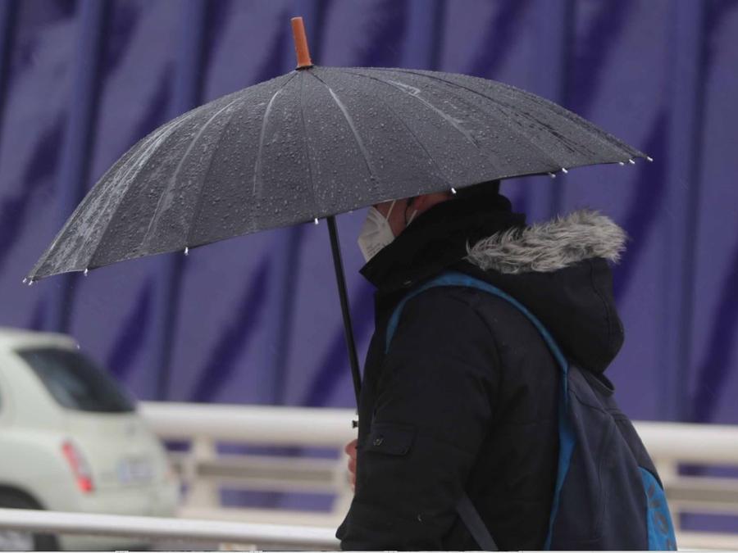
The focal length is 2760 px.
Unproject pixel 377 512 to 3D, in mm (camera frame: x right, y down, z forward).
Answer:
(14, 382, 4469)

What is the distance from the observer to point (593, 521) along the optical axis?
457cm

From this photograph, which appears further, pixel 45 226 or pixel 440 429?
pixel 45 226

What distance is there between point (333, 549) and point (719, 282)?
1554cm

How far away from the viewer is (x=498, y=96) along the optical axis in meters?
5.82

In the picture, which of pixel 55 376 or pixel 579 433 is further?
pixel 55 376

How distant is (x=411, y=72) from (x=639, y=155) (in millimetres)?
591

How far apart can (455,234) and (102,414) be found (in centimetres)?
1134

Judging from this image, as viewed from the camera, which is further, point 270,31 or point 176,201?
point 270,31

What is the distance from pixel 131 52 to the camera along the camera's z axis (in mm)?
25849

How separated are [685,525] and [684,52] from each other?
151 inches

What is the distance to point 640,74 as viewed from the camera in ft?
72.3

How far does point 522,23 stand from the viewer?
2302 centimetres

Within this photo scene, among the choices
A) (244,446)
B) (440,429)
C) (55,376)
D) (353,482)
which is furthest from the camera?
(244,446)

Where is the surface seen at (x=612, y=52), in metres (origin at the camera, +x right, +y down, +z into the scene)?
(1.96, -1.80, 22.20)

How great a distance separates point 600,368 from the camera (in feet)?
16.1

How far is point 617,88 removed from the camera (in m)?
22.2

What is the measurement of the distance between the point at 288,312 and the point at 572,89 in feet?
11.3

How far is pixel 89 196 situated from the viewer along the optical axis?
19.3 feet

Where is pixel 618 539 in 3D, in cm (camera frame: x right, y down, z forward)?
(41, 44, 460)

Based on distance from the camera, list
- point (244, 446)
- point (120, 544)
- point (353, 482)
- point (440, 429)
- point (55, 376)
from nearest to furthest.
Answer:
1. point (440, 429)
2. point (353, 482)
3. point (120, 544)
4. point (55, 376)
5. point (244, 446)

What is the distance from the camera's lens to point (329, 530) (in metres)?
6.16

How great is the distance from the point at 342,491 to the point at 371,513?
15372 mm
